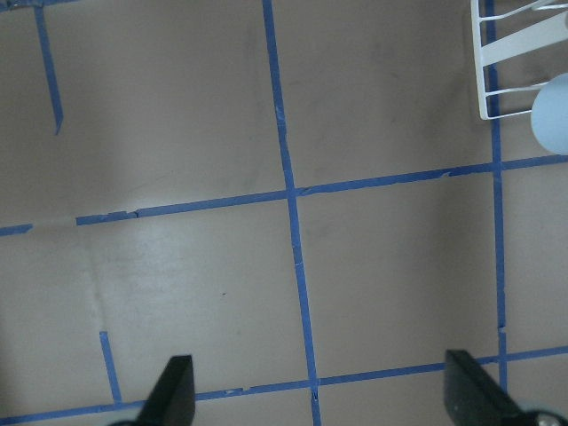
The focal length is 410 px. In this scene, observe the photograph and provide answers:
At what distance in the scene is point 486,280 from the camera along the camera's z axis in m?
0.495

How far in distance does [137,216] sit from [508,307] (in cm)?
45.6

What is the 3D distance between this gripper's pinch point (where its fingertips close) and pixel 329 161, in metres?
0.332

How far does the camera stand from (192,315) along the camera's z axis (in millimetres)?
500

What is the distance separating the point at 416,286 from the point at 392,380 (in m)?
0.126

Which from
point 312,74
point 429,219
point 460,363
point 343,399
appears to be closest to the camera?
point 460,363

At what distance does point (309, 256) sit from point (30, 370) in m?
0.375

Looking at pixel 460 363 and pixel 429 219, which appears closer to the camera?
pixel 460 363

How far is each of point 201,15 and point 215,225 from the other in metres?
0.229

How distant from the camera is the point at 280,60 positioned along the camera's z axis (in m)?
0.449

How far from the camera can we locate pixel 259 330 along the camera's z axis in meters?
0.504

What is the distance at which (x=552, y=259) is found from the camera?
1.610ft

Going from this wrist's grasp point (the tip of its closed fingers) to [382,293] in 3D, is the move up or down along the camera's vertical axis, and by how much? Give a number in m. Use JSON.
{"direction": "down", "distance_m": 0.039}

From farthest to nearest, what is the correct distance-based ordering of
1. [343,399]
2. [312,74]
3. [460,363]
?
[343,399]
[312,74]
[460,363]

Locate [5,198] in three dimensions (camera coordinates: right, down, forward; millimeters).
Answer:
(-322, -17, 472)

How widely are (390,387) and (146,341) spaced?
1.013 ft

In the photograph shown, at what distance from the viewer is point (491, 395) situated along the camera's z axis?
114 mm

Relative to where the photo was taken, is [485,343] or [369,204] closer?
[369,204]

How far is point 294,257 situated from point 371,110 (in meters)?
0.190

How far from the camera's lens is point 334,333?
50.5 cm

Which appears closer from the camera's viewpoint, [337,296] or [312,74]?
[312,74]

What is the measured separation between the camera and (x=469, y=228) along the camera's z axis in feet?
1.586

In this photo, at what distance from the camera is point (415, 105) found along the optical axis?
45.8cm

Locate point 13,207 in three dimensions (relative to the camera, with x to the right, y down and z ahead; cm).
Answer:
(-31.4, -0.7, 47.4)

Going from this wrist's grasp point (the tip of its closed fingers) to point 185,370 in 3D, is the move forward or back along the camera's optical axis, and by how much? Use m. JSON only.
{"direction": "back", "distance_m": 0.026}

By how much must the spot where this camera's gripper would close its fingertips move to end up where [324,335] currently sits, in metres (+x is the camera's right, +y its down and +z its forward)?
(0.035, 0.092, 0.345)

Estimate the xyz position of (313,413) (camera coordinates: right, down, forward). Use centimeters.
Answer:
(3.5, 25.4, 52.4)
